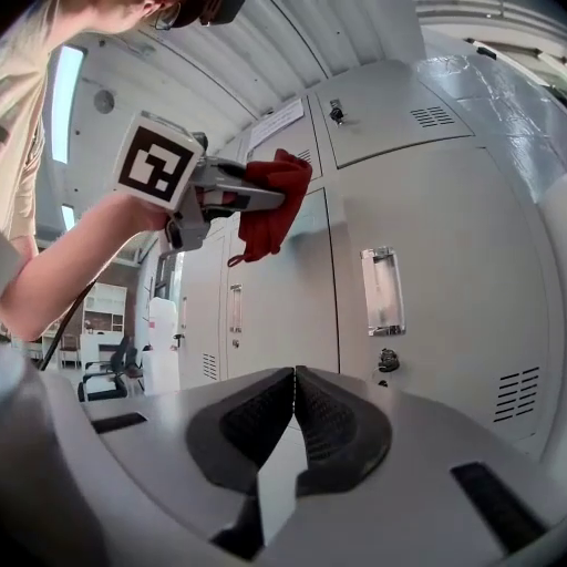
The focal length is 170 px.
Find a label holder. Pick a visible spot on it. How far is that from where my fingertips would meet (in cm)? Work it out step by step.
Where the fingertips would meet: pixel (285, 362), depth ≈ 10.7 cm
Label holder: pixel (380, 290), depth ≈ 18.7 cm
Forward = object depth − fingertip depth = 18.7 − 10.7 = 8.0 cm
Right of the fingertips ≈ 10.7 cm
Down from the fingertips ≈ -4.5 cm
Total distance = √(forward² + right² + down²) = √(8.0² + 10.7² + (-4.5)²) = 14.1 cm
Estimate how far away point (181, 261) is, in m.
2.521
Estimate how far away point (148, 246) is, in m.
2.831
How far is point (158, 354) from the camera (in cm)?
114.4
